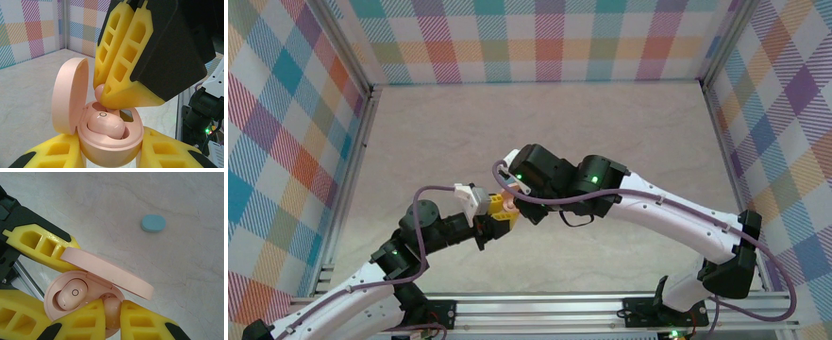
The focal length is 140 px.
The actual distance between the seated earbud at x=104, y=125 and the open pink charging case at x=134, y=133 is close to 1.7 centimeters.
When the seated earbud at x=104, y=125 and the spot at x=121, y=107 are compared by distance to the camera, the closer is the seated earbud at x=104, y=125.
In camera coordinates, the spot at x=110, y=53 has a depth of 9.1 centimeters.
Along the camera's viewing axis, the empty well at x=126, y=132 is 7.6 centimeters out.
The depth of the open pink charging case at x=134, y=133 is 7.2 centimeters.
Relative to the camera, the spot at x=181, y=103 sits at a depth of 55.2 centimeters.
